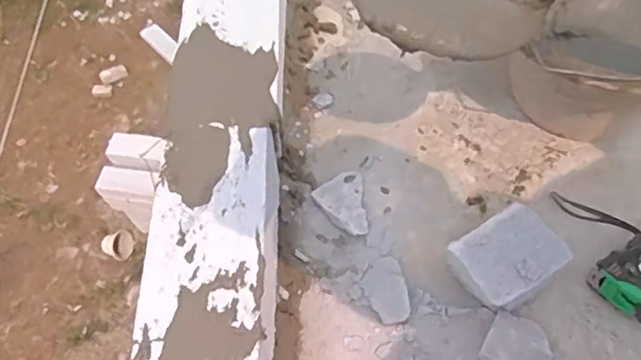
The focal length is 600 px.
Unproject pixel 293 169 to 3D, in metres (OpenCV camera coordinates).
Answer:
(-0.029, -0.011, 0.657)

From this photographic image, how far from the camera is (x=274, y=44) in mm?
594

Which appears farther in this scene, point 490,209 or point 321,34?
point 321,34

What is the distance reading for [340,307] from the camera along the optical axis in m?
0.582

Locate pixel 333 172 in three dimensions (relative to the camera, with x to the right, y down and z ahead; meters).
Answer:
(0.015, -0.009, 0.671)

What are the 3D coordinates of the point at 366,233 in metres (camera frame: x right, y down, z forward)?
(0.048, 0.055, 0.614)

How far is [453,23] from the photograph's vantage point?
415 millimetres

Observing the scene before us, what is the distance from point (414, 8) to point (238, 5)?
27.1 cm

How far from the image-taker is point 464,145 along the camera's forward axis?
26.81 inches

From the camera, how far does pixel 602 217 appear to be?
0.620 m

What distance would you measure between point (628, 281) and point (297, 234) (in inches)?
12.65

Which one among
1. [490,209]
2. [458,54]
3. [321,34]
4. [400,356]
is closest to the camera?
[458,54]

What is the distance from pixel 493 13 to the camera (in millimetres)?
423

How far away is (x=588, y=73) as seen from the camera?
1.695ft

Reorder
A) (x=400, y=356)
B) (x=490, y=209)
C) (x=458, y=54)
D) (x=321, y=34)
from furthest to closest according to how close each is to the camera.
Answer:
(x=321, y=34), (x=490, y=209), (x=400, y=356), (x=458, y=54)

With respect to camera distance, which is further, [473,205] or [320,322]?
[473,205]

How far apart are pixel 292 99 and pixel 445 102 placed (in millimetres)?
180

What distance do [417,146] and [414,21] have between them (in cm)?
29.0

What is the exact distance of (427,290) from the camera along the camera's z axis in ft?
1.922

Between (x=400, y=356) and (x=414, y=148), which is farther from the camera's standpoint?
(x=414, y=148)

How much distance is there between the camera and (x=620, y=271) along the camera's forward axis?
0.546 meters

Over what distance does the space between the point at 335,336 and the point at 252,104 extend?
231 mm

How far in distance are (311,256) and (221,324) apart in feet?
0.593
